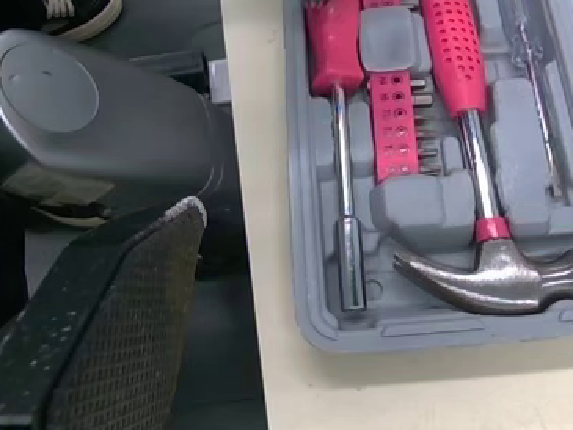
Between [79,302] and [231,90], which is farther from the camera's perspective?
[231,90]

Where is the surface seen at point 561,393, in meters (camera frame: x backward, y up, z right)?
(-0.211, -0.064, 0.098)

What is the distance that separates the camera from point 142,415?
78 mm

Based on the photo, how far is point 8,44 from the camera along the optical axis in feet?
1.107

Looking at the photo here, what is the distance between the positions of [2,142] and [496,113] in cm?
24.8

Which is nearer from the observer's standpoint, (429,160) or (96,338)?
(96,338)

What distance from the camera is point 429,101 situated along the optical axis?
0.241m

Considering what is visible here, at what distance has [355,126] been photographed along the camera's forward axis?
0.243m

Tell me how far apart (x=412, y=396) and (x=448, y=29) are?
5.72 inches

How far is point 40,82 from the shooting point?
13.55 inches

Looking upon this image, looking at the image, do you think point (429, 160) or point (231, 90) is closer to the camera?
point (429, 160)

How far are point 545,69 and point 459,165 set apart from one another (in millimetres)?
56

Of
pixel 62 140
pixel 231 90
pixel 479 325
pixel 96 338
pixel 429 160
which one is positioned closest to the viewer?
pixel 96 338

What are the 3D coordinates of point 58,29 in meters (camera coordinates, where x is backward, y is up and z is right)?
(-1.078, 0.316, -0.382)

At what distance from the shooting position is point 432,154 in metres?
0.234

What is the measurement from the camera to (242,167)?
25.9cm

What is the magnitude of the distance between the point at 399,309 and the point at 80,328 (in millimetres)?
168

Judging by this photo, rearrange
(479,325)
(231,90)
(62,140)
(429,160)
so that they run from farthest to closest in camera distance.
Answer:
(62,140), (231,90), (429,160), (479,325)

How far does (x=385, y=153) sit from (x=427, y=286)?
54 mm

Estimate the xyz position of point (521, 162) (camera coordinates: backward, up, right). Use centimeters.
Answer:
(-22.5, 2.0, 9.0)

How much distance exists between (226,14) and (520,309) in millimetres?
185

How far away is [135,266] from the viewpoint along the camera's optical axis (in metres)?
0.078

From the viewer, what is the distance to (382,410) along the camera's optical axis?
21.7cm
